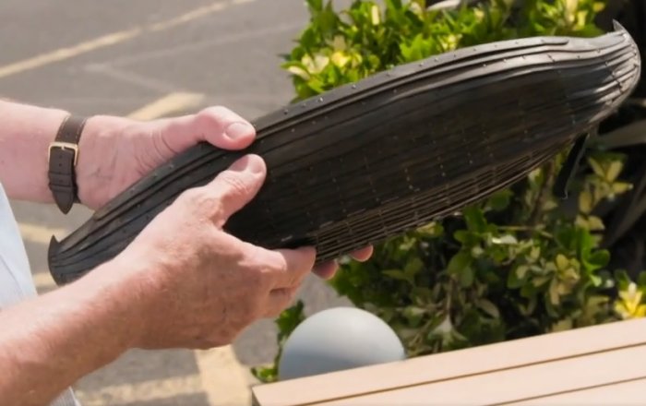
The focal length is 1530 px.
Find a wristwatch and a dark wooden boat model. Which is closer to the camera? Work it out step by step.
Wristwatch: at (65, 162), depth ≈ 115.4 cm
Dark wooden boat model: at (390, 149), depth ≈ 99.8 cm
Depths: 99.8 < 115.4
Closer: dark wooden boat model
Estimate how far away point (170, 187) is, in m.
1.027
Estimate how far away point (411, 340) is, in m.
1.580
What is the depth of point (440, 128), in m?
0.998
